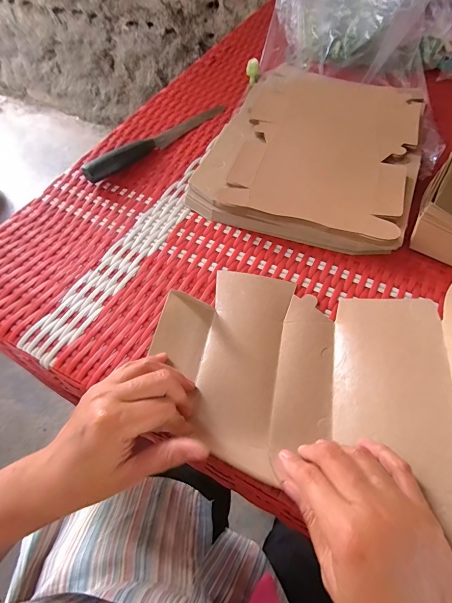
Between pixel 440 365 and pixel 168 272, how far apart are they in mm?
268

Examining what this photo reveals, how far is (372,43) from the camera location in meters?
0.56

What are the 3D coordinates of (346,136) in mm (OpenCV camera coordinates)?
(159, -217, 445)

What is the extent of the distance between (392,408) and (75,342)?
0.29 meters

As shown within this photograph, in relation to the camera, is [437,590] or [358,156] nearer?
[437,590]

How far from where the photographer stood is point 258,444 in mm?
270

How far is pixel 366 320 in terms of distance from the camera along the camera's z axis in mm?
325

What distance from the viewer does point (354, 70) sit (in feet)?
1.84

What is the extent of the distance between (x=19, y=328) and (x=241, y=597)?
0.36 m

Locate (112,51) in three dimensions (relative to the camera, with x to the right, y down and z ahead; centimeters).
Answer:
(-50.8, -111.3, 150.3)

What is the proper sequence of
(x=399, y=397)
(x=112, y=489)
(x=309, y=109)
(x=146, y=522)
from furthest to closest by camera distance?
(x=309, y=109)
(x=146, y=522)
(x=399, y=397)
(x=112, y=489)

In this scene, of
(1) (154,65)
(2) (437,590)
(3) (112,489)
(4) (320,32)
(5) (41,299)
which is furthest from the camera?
(1) (154,65)

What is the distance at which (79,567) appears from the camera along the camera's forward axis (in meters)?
0.37

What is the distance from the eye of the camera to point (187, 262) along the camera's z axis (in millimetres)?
376

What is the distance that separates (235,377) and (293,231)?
179 mm

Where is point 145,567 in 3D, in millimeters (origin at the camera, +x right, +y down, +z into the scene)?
(-87, 288, 365)

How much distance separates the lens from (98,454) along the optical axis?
0.22 m

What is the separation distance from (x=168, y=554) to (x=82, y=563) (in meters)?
0.10

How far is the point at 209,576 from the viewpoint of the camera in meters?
0.34

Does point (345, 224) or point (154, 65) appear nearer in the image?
point (345, 224)

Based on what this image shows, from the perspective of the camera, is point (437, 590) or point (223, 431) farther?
point (223, 431)

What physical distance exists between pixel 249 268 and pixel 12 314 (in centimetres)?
24.7

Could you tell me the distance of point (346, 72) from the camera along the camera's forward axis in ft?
1.85
